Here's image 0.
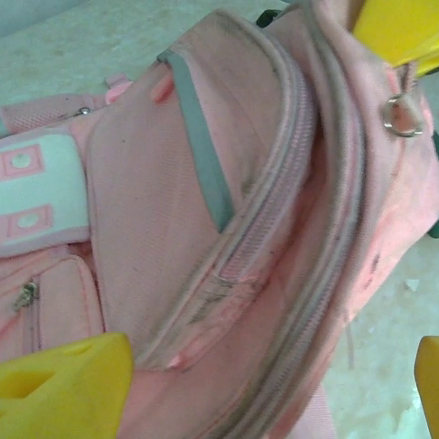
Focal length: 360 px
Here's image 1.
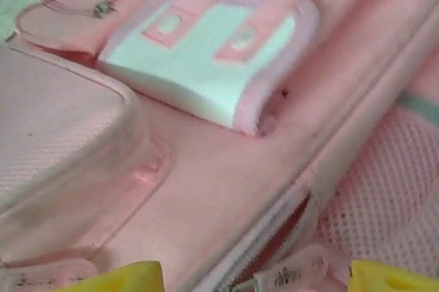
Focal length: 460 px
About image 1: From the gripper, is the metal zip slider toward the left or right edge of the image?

right

